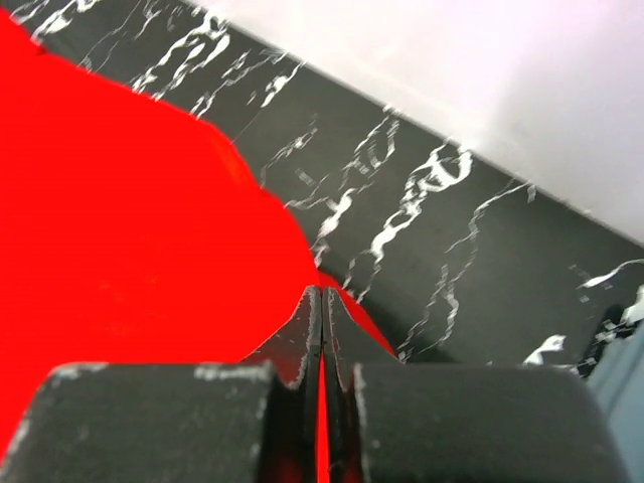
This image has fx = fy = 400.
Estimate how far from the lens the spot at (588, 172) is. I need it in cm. Approx. 20.1 centimeters
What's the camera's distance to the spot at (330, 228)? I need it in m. Approx. 0.243 meters
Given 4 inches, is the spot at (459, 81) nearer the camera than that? No
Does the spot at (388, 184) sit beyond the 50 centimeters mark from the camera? No
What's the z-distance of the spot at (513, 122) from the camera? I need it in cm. Approx. 20.7 centimeters
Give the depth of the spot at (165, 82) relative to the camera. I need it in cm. Approx. 29.9 centimeters
